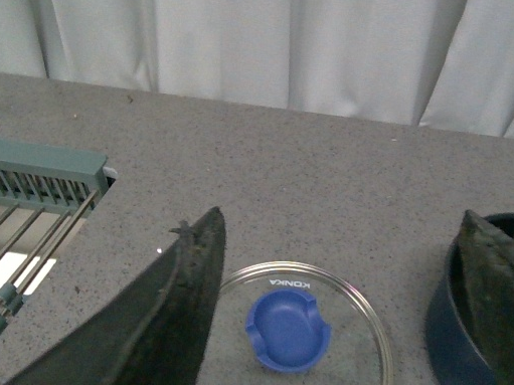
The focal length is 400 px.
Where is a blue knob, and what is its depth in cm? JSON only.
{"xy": [286, 329], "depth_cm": 28.8}
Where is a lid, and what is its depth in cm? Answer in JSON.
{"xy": [355, 355], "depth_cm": 32.0}
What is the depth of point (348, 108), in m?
0.599
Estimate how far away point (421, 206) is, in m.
0.462
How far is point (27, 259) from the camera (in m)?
0.447
